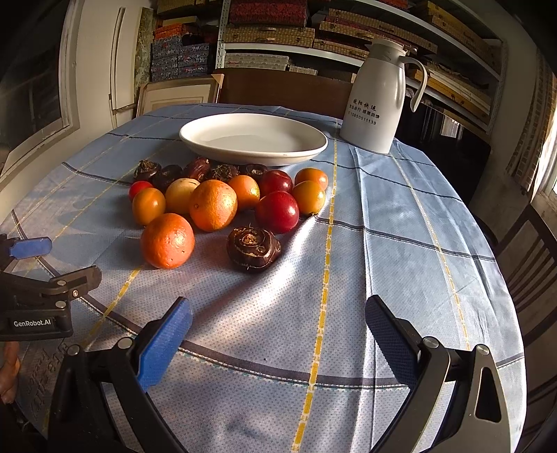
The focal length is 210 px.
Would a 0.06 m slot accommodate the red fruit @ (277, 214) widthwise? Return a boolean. True
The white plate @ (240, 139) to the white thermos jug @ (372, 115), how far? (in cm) Around 29.8 cm.
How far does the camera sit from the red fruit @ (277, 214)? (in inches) 7.4 in or so.
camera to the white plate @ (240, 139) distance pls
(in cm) That's 36.5 cm.
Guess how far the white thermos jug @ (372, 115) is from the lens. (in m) Roughly 0.395 m from the viewpoint.
